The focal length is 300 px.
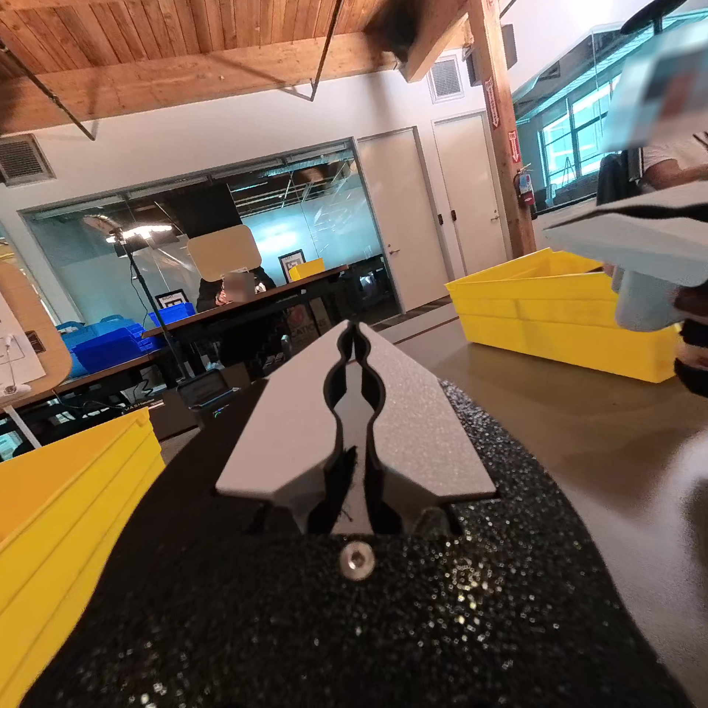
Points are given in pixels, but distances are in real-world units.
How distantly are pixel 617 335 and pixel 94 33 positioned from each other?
441.2 centimetres

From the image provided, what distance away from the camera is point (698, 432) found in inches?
7.82

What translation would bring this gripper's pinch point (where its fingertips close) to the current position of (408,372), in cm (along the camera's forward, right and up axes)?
(-5.3, 1.8, -2.2)

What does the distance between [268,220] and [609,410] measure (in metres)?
4.136

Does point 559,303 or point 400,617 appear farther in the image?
point 559,303

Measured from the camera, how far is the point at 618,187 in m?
1.505

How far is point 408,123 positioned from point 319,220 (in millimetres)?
1812

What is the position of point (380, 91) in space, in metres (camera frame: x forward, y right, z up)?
(3.864, 0.343, 3.418)

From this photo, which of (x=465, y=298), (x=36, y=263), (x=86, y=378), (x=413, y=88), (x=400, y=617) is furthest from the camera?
(x=413, y=88)

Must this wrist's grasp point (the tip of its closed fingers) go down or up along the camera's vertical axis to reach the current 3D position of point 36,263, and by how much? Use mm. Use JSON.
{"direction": "up", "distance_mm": 920}

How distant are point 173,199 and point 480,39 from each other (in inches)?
136.94

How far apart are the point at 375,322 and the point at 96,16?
155.06 inches

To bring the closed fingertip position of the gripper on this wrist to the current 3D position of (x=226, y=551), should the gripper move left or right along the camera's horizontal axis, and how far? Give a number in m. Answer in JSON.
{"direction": "left", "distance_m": 0.022}

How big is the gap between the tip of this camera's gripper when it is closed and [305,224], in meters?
4.174

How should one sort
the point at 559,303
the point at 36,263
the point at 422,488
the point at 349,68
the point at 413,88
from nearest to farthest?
the point at 422,488 < the point at 559,303 < the point at 36,263 < the point at 349,68 < the point at 413,88

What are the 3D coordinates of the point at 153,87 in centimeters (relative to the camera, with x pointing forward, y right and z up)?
(306.5, -206.8, 275.3)

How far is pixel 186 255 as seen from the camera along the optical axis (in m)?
3.558

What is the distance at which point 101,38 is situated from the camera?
8.724 ft

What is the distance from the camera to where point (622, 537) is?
6.09 inches

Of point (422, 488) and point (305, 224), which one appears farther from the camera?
point (305, 224)

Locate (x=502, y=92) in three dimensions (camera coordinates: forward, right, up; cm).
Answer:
(296.3, 148.4, 260.6)

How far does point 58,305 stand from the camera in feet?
10.347

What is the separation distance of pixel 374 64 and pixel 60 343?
4.863 m

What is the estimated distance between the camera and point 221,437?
0.076m

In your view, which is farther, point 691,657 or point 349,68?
point 349,68

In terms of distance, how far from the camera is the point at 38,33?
2461mm

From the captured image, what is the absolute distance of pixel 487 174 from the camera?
454.9cm
